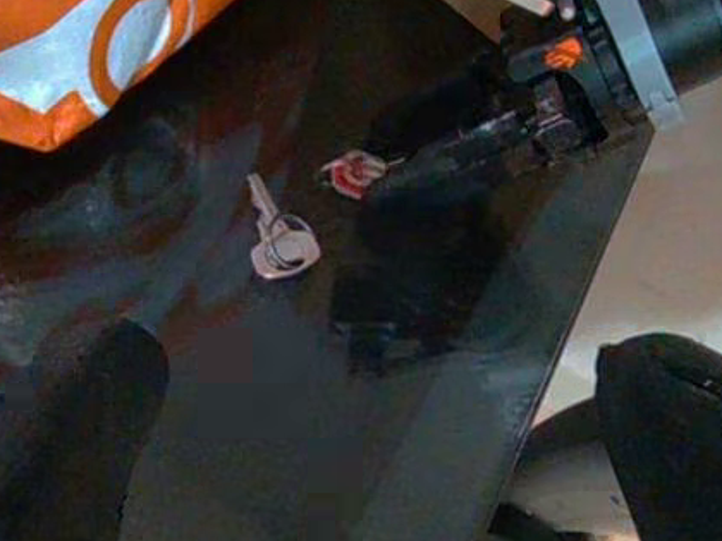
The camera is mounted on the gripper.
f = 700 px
> Looking at this photo, what's the depth of pixel (719,431) (cm)?
7.7
> Need the farther of pixel (337,141) and pixel (683,373) from the camera.
pixel (337,141)
> At what distance from the camera does pixel (122,325) appear (cm)?
9.5
> camera to pixel (568,308) distance pls
Measure in cm.
30.7
> Give me the depth of pixel (607,146). Measure in cm.
26.8
> What's the distance to pixel (385,480) from the camera position (cm)?
25.5
> How far do you reckon pixel (385,480) is from pixel (607,146) (cm)?
14.8
